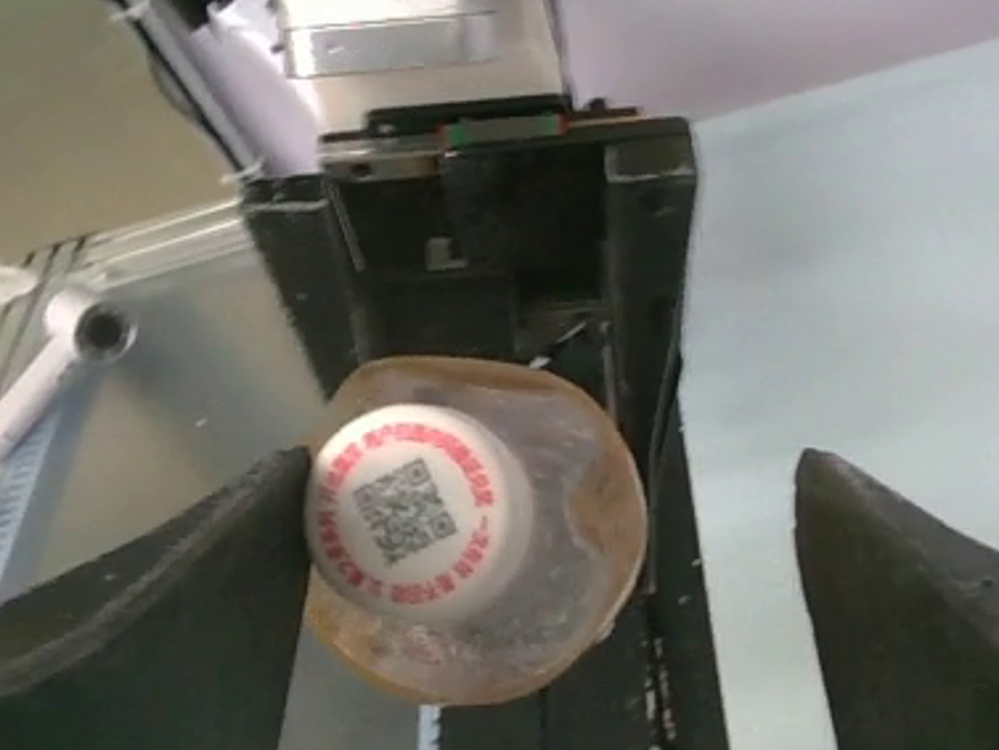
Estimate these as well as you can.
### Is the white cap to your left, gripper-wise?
yes

